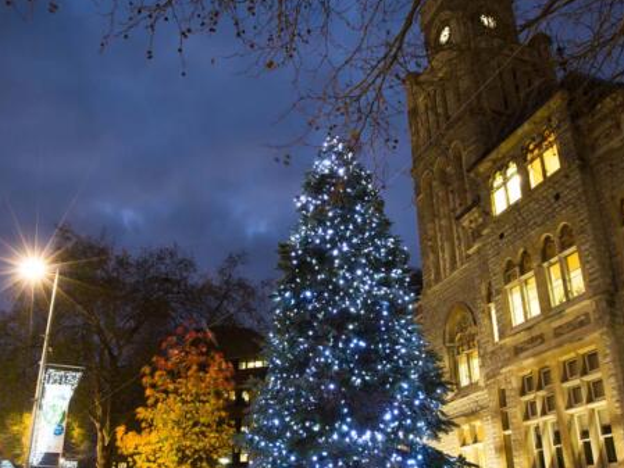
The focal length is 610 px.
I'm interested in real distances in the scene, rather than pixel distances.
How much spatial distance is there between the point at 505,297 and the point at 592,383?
4.43 meters

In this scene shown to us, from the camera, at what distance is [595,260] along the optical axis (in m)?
17.6

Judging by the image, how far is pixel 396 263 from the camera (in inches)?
509

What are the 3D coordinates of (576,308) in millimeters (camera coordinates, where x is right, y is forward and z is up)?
(7659, 17994, -2215)

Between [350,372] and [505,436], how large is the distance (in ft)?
38.4

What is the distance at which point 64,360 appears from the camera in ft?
96.1

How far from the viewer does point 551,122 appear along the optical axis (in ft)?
63.4

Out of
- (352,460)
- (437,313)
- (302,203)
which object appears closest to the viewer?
(352,460)

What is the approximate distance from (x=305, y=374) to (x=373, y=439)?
5.57ft

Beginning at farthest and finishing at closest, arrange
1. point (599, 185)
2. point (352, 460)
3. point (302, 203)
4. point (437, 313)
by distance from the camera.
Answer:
point (437, 313) > point (599, 185) > point (302, 203) > point (352, 460)

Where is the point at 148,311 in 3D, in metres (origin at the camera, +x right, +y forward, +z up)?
(-8.45, 30.65, -4.03)

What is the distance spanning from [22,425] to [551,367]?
2640 centimetres

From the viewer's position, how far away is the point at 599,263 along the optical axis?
17461 millimetres

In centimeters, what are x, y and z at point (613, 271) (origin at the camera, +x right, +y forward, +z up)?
(847, 1752, -109)

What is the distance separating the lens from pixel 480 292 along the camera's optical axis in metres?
23.1

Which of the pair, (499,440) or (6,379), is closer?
(499,440)

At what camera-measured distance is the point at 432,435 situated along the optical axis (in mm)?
11770

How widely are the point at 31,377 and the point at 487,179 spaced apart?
2355cm

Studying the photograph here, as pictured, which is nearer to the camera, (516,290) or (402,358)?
(402,358)

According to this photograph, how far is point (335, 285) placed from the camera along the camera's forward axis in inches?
475

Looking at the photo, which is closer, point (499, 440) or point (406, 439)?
point (406, 439)

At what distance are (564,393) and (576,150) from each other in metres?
7.34

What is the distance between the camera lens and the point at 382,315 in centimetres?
1198
